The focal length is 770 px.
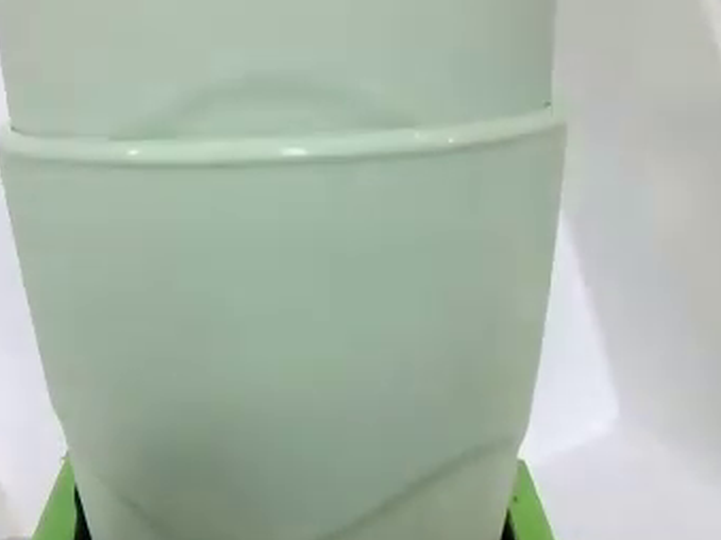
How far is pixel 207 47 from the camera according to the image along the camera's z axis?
0.194 feet

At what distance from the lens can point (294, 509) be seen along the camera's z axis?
0.262 ft

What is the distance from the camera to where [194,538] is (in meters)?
0.083

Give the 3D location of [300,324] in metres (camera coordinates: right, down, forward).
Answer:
(-0.005, 0.005, 0.070)

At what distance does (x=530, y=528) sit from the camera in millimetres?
113

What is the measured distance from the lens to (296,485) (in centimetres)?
7.8

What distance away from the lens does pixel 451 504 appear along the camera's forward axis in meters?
0.089

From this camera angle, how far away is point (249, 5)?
5.8 centimetres

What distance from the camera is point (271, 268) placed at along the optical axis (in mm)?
67

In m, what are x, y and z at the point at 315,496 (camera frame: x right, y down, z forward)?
(-0.004, 0.024, 0.079)

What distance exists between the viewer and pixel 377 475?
0.080 m

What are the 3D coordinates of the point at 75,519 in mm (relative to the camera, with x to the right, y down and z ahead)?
(-43, 39, 108)
